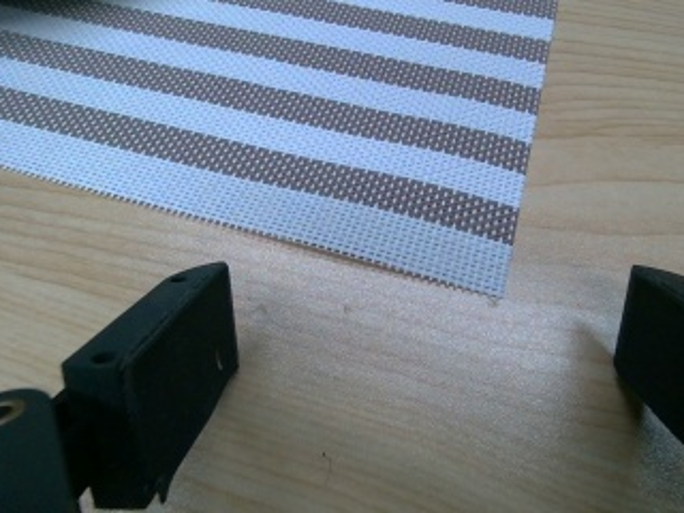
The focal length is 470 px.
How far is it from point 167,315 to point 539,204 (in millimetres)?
92

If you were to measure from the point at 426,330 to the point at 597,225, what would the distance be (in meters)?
0.05

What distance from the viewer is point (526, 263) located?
0.353 feet

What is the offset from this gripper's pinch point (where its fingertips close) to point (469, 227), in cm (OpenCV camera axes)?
(1.2, -1.4, 0.2)

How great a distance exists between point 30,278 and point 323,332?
0.07m

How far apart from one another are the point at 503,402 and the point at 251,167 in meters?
0.09

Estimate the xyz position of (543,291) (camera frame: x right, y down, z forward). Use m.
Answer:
(0.047, 0.008, 0.104)

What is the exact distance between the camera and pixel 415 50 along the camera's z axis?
14.6 centimetres

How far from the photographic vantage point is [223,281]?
0.272ft

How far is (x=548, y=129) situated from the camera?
0.13 meters

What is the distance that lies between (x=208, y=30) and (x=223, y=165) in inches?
2.33

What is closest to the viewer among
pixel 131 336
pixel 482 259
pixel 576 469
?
pixel 131 336

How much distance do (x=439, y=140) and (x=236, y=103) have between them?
0.06 metres

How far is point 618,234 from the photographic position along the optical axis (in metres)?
0.11

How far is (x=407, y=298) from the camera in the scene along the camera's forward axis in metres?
0.11

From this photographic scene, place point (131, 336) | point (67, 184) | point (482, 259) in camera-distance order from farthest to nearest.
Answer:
1. point (67, 184)
2. point (482, 259)
3. point (131, 336)

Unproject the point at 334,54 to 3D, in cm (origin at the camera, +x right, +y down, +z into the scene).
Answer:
(-0.2, -6.4, 14.8)

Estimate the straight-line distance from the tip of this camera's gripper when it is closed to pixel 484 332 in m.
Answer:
0.02

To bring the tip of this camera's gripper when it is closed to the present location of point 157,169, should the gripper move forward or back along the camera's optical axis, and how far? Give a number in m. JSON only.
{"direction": "forward", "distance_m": 0.019}

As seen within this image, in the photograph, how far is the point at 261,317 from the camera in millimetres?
107

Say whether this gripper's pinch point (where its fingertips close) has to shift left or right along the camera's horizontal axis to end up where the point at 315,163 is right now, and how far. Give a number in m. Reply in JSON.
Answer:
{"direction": "left", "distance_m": 0.027}

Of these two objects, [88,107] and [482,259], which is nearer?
[482,259]

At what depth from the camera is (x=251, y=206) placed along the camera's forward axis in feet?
0.40

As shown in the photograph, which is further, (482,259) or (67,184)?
(67,184)

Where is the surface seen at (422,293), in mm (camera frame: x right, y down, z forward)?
(19, 9, 106)

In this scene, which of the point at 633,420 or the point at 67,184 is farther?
the point at 67,184

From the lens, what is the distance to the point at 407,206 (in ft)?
0.39
